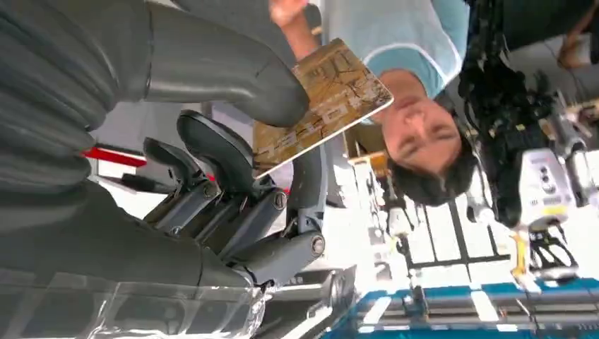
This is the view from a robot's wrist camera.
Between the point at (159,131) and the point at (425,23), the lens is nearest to the point at (425,23).
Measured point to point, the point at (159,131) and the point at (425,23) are 124.1 centimetres apart.
